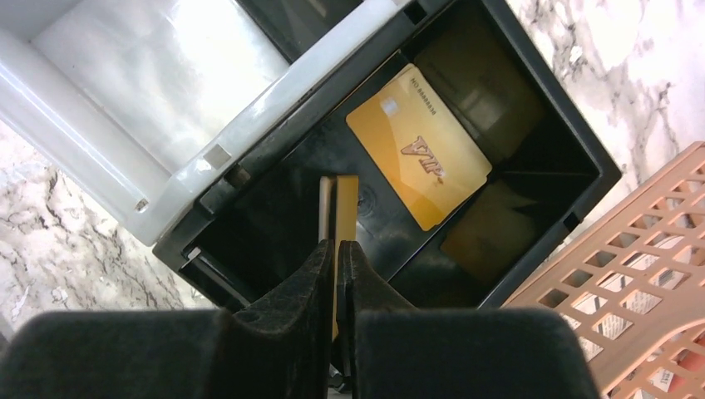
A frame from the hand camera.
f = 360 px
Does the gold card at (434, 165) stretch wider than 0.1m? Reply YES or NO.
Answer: NO
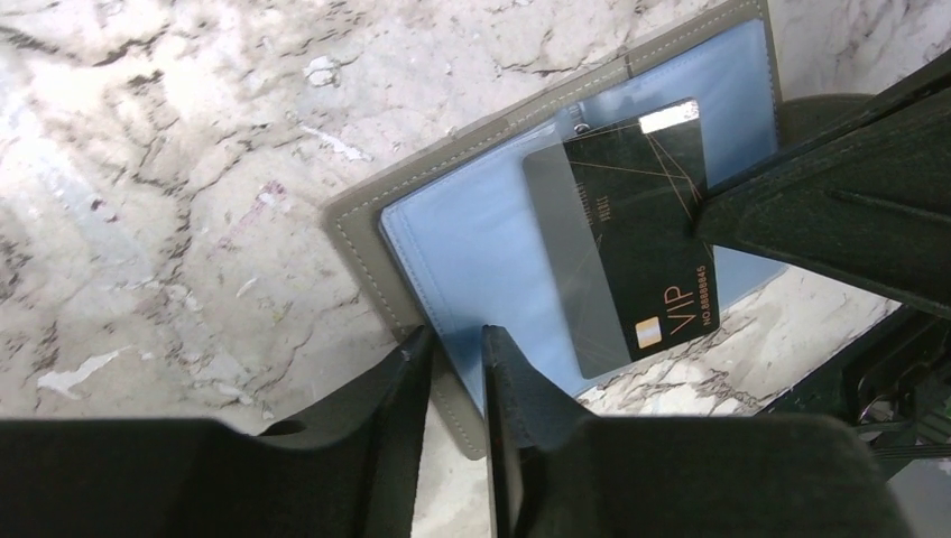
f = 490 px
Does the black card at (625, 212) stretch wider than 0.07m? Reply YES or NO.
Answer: NO
